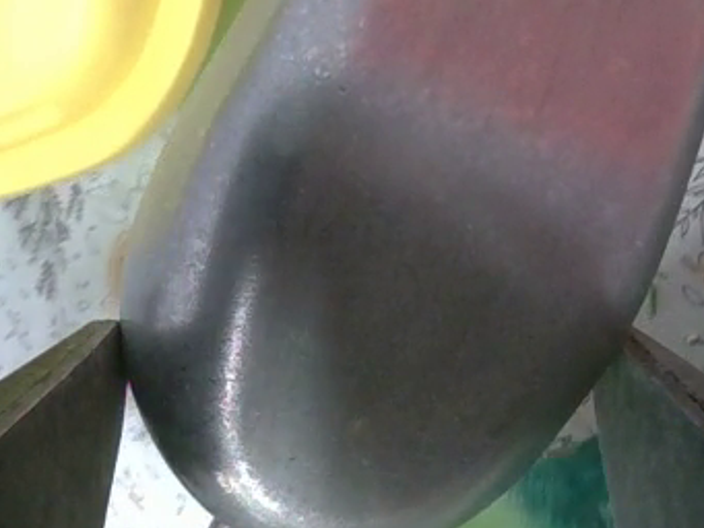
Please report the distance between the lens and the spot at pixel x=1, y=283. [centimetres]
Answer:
41.3 centimetres or so.
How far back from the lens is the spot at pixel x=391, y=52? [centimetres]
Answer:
The spot at pixel x=391, y=52 sits about 11.6 centimetres away.
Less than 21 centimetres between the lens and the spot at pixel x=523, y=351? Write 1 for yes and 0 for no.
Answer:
1
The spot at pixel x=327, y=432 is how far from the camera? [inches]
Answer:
Looks like 4.8 inches.
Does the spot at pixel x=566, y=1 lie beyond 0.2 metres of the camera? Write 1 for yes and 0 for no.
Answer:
0
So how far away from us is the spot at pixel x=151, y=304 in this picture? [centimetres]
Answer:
About 12.4 centimetres.
